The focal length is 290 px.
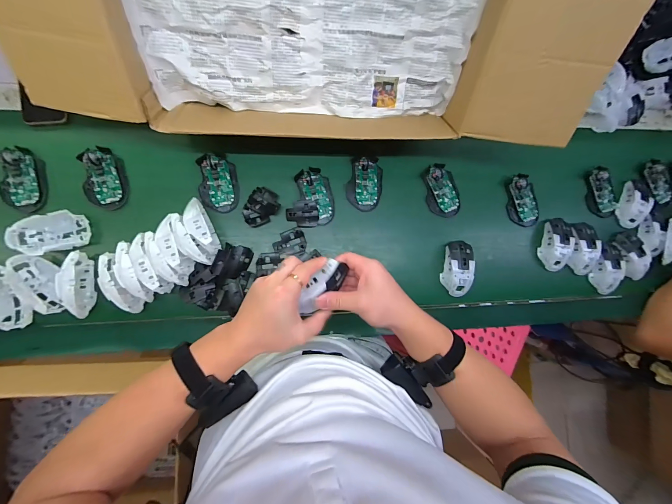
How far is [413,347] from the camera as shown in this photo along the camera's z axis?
1.246 ft

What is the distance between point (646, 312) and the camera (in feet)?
2.27

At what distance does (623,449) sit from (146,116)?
196.0 centimetres

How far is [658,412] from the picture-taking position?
1.09m

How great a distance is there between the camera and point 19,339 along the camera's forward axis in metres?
0.53

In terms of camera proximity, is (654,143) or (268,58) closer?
(268,58)

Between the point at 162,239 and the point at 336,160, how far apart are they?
0.36 meters

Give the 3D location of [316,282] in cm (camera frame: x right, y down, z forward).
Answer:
(-2.7, 4.1, 39.2)

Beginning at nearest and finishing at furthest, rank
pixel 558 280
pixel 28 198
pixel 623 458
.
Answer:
pixel 28 198
pixel 558 280
pixel 623 458

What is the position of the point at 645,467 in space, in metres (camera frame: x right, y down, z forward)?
(1.227, 0.853, 1.166)

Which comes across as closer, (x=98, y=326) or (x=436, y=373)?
(x=436, y=373)

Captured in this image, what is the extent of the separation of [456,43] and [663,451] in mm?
1632

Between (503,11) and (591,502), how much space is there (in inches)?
22.02

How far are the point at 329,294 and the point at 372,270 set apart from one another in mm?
64

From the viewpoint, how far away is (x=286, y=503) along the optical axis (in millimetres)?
219

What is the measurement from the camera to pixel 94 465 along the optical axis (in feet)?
0.83

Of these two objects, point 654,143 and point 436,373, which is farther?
point 654,143

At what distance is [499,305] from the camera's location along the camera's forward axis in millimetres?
647

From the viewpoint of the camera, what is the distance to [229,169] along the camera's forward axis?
1.905 feet

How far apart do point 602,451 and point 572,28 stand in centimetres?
164.3

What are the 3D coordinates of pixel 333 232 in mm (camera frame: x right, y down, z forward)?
(-6, -40, 604)

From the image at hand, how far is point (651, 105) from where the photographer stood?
705mm

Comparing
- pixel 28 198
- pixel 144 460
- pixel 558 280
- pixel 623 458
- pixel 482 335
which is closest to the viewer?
pixel 144 460
